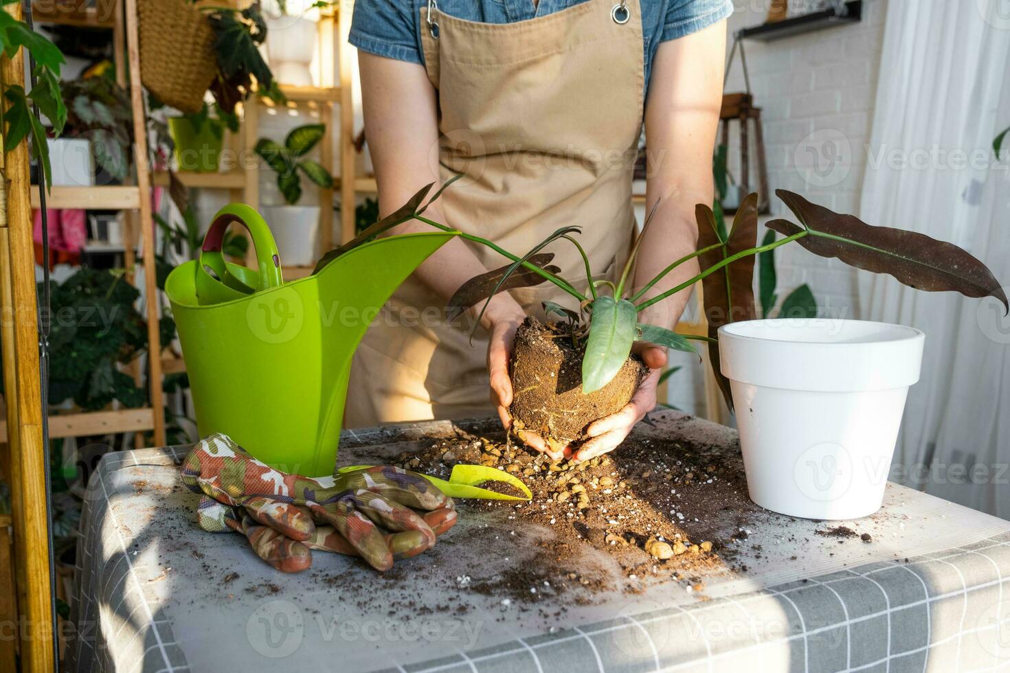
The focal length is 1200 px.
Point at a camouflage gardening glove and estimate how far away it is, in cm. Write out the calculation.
Position in the image: (311, 505)
Opposite edges: (184, 483), (451, 527)
Size in the image = sqrt((451 - 184)**2 + (527 - 483)**2) = 271 px
True size ~ 22.1 cm
Depth = focal length * true size / size in the image = 1200 * 22.1 / 271 = 97.9 cm
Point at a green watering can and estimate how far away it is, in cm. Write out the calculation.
Position in the image: (282, 337)
Opposite edges: (223, 432), (389, 236)
Size in the image = sqrt((389 - 223)**2 + (432 - 236)**2) = 257 px
True size ~ 23.2 cm
Depth = focal length * true size / size in the image = 1200 * 23.2 / 257 = 108.3 cm
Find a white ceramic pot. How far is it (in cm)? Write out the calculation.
Position in the image: (818, 408)
Opposite edges: (818, 518), (820, 318)
Size in the image = sqrt((820 - 818)**2 + (518 - 318)**2) = 200 px
True size ~ 17.0 cm
Depth = focal length * true size / size in the image = 1200 * 17.0 / 200 = 102.0 cm
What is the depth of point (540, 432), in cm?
115.7
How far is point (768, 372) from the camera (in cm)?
101.0
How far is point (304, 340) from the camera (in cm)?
106.8
